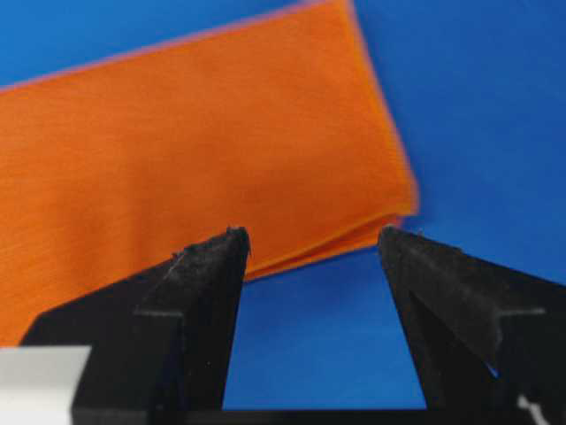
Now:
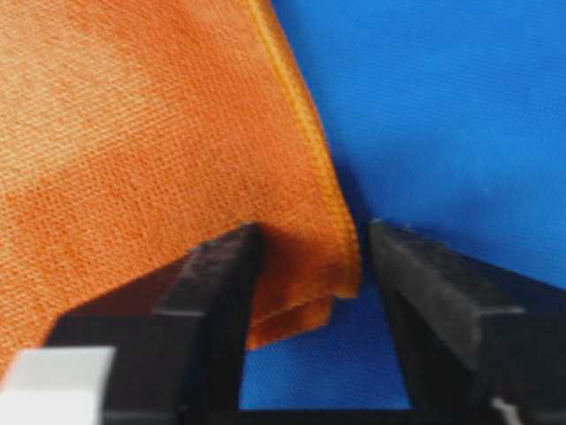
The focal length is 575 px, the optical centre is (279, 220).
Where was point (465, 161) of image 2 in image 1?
[484, 168]
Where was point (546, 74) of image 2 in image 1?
[530, 127]
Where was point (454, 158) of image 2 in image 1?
[477, 165]
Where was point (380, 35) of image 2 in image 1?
[437, 101]
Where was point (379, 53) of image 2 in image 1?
[436, 110]
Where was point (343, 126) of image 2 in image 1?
[415, 145]
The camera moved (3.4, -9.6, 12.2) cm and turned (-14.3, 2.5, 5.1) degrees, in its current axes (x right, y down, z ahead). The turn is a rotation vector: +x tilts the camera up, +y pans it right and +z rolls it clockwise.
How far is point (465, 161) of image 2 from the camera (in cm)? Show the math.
In image 1: (484, 168)
Lens distortion: small
With the camera's turn undone = (484, 168) rotated by (14.3, -2.5, -5.1) degrees = (455, 1)
Disparity in y = 1 - 161 = -160 px
Pixels from centre = 1 - 220 = -219 px
Depth = (focal length · move down - pixels from centre · move ahead) / disparity = (575 · (-9.6) - (-219) · 12.2) / (-160) = (-5520 - (-2671.8)) / (-160) = -2848.2 / (-160) = 17.8 cm
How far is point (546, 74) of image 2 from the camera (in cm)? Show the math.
In image 1: (530, 127)
Lens distortion: small
With the camera's turn undone = (530, 127) rotated by (14.3, -2.5, -5.1) degrees = (503, -50)
Disparity in y = -50 - 74 = -124 px
Pixels from centre = -50 - 220 = -270 px
Depth = (focal length · move down - pixels from centre · move ahead) / disparity = (575 · (-9.6) - (-270) · 12.2) / (-124) = (-5520 - (-3294)) / (-124) = -2226 / (-124) = 18.0 cm
